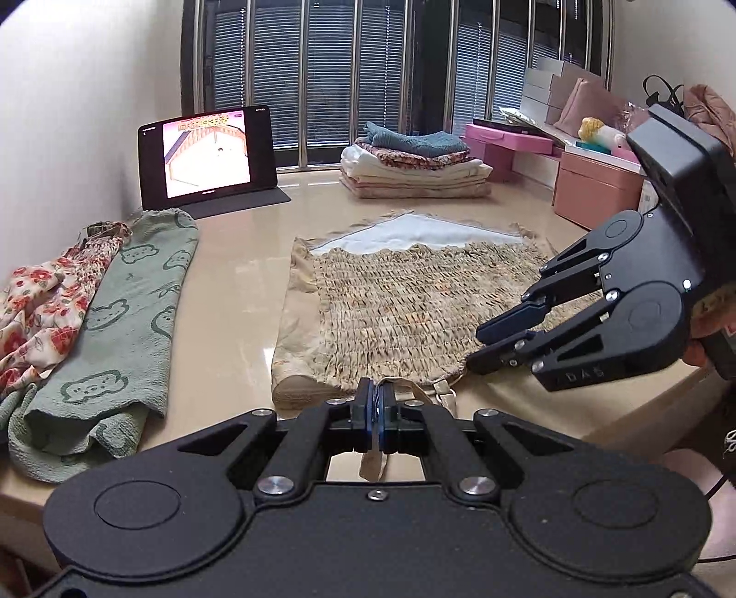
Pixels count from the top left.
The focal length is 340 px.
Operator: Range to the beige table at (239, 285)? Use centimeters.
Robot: Roughly 32.7 cm.
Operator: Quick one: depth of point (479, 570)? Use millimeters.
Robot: Roughly 39 mm.
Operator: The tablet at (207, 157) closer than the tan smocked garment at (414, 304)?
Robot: Nope.
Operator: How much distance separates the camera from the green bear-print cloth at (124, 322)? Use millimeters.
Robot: Roughly 255 mm.
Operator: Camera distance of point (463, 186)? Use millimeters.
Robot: Roughly 610 mm.
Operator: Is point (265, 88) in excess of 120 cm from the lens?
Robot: Nope.
